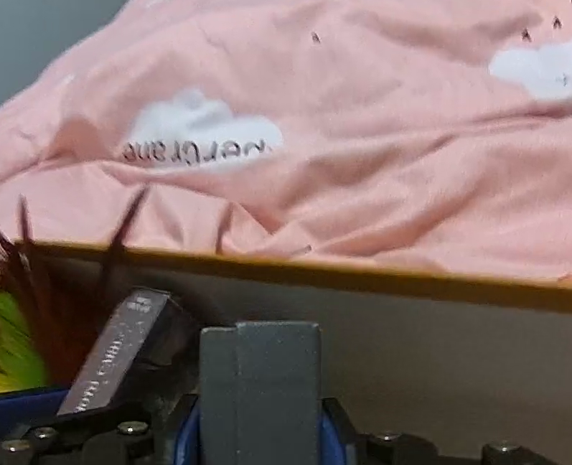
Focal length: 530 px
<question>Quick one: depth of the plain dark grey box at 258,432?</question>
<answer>119 millimeters</answer>
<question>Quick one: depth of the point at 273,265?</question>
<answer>168 millimeters</answer>
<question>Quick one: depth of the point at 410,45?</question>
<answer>436 millimeters</answer>
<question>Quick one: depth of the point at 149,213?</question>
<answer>379 millimeters</answer>
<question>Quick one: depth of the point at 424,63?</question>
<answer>424 millimeters</answer>
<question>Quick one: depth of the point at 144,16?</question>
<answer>843 millimeters</answer>
